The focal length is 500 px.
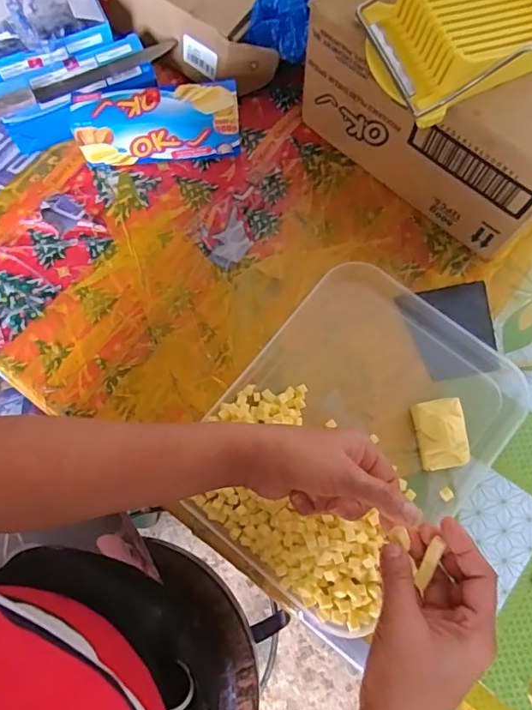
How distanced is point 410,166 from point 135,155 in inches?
11.89

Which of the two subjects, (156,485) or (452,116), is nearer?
(156,485)

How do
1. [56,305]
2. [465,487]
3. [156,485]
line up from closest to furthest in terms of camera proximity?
[156,485], [465,487], [56,305]

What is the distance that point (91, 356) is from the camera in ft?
1.701

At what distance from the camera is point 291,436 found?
14.09 inches

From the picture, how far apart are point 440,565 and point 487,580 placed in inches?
1.53

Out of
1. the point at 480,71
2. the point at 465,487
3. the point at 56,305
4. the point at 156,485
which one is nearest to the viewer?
the point at 156,485

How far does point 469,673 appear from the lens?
11.90 inches

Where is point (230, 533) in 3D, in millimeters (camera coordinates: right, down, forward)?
(-33, 168, 464)

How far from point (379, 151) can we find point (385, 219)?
0.236ft

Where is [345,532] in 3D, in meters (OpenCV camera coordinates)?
(0.070, 0.157, 0.440)

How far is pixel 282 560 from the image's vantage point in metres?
0.455

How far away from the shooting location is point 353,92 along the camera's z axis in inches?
19.74

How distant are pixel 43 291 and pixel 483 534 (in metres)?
0.513

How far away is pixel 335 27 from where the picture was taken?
0.468 m

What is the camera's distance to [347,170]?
58.8 centimetres

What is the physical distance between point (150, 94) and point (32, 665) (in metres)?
0.513

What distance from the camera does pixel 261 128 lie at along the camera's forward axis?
60.0 centimetres

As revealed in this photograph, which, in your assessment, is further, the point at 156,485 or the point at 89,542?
the point at 89,542

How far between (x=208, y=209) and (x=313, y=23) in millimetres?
204

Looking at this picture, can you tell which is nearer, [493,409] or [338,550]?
[338,550]

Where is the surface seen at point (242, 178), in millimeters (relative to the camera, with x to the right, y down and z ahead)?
(-27, -202, 580)

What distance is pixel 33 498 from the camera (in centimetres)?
33.0
